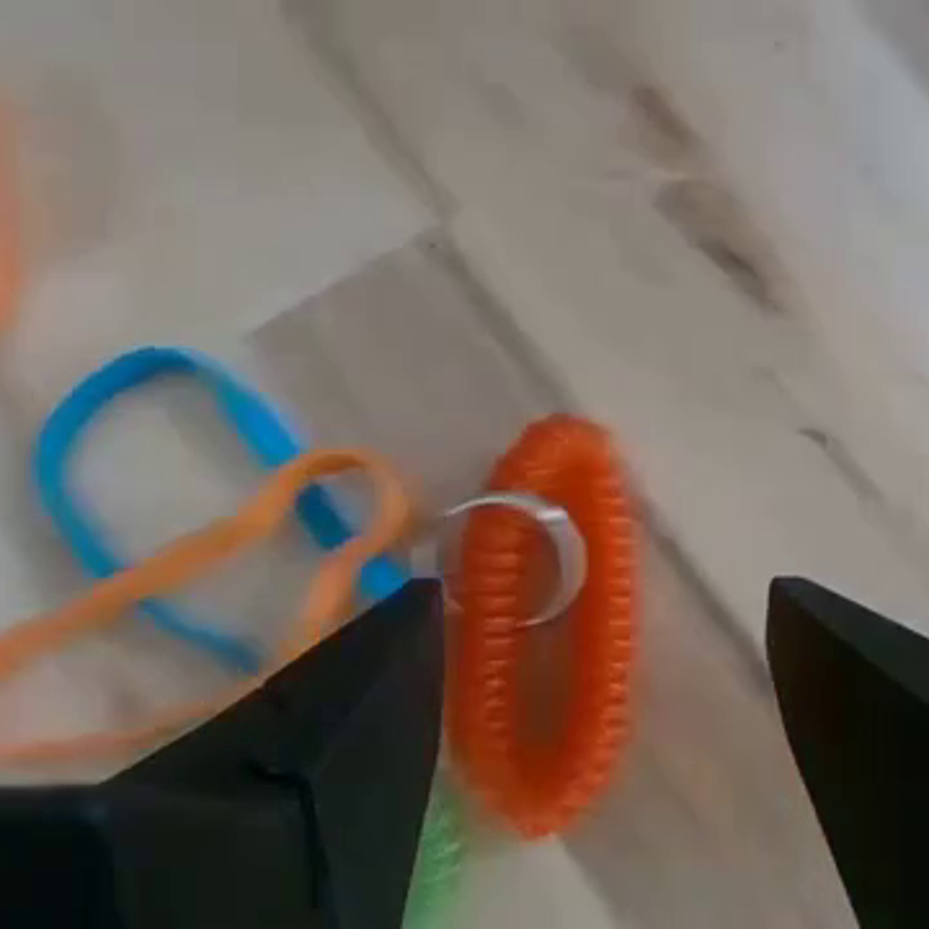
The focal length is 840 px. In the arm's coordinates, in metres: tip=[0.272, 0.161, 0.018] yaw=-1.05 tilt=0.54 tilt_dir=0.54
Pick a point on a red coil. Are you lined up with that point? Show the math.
Red coil: pixel (540, 778)
Spot straight below the gripper: (615, 604)
Gap right in the picture ≈ -0.012 m
Gap up in the picture ≈ -0.027 m
Picture right, in the arm's axes = (cos(yaw), sin(yaw)) = (cos(-1.05), sin(-1.05)) = (0.498, -0.867)
Picture up, in the arm's axes = (-sin(yaw), cos(yaw)) = (0.867, 0.498)
Move = gap right · picture right + gap up · picture up = -0.012 · (0.498, -0.867) + (-0.027) · (0.867, 0.498) = (-0.029, -0.003) m
Target = tip + move = (0.272, 0.161) + (-0.029, -0.003) = (0.243, 0.158) m
Distance to move = √((-0.029)² + (-0.003)²) = 0.029 m
Lined up (within 0.02 m)? 0.029 ≥ 0.02, so no
